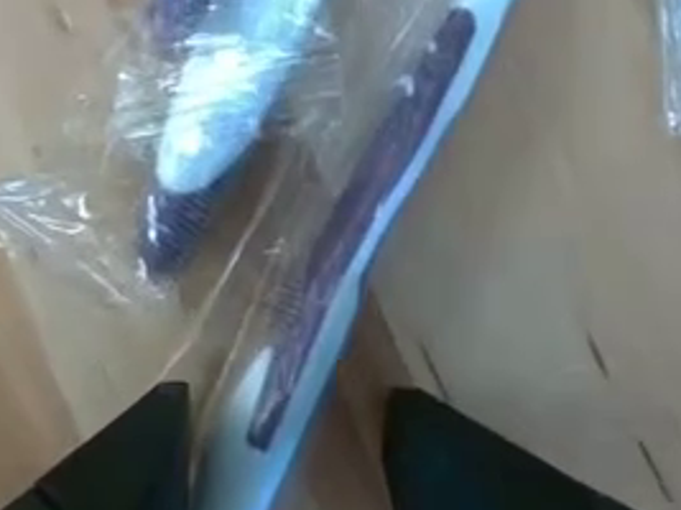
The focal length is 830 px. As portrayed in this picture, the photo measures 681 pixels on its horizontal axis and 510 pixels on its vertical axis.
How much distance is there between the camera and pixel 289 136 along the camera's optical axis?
4.30 inches

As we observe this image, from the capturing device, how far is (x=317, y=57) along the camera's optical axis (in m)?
0.11

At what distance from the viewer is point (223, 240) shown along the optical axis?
108 mm

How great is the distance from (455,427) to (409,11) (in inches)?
2.10

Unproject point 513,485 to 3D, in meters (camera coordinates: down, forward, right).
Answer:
(0.022, 0.079, 0.016)

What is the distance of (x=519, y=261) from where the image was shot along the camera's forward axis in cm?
11.1

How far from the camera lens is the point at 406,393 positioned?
106mm

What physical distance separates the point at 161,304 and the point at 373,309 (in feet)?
0.09

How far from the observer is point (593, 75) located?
0.12 m

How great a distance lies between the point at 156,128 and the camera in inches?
4.28

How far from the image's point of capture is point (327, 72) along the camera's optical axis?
11.0cm

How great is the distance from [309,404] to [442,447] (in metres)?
0.02

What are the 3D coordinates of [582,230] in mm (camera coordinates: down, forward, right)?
(-3, 112, 31)

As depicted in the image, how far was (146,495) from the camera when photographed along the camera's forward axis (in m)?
0.07

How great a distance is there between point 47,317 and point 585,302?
0.230 ft

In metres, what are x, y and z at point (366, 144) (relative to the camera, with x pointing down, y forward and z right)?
(-0.014, 0.109, 0.003)

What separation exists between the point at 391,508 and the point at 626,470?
0.099 feet

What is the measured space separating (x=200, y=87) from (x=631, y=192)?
57 millimetres
